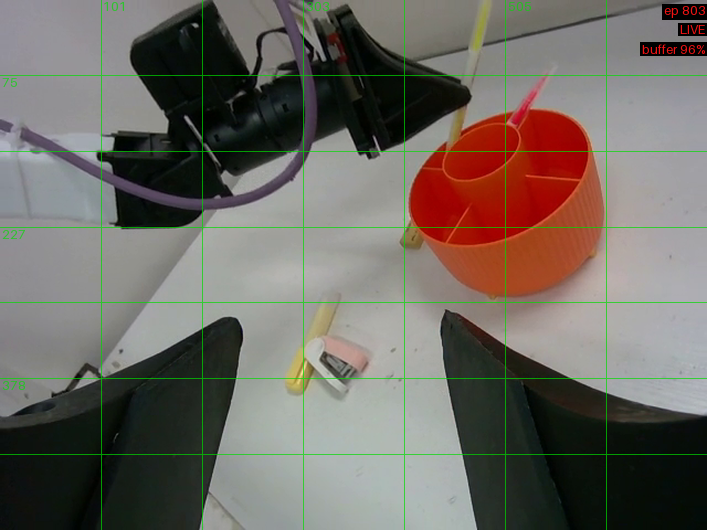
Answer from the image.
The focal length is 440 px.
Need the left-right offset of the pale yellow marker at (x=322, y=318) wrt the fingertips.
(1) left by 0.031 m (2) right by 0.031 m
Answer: 1
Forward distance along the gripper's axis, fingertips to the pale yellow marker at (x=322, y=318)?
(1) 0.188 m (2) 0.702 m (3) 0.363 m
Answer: 1
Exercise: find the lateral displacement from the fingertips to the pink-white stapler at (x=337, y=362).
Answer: left by 0.012 m
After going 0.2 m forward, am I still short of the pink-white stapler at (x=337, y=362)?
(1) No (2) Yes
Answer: 1
